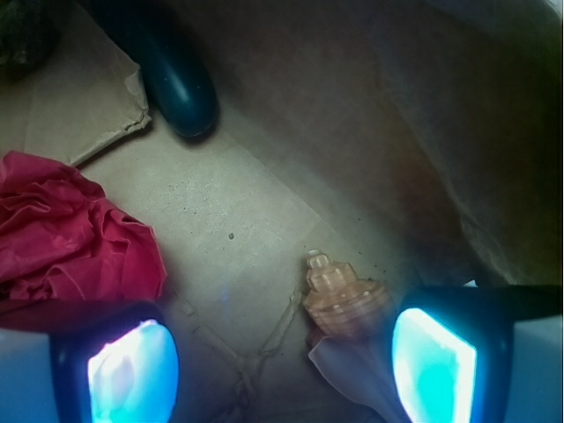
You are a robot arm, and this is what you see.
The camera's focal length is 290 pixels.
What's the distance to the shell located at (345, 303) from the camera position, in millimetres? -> Looks like 95 millimetres.
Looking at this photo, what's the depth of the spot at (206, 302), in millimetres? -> Somewhere near 115 millimetres.
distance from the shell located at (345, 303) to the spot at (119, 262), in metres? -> They're about 0.07 metres apart.
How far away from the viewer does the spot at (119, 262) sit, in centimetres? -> 8 centimetres or so.
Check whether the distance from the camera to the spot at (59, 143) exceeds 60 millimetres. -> Yes.
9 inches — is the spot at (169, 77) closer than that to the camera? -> Yes.
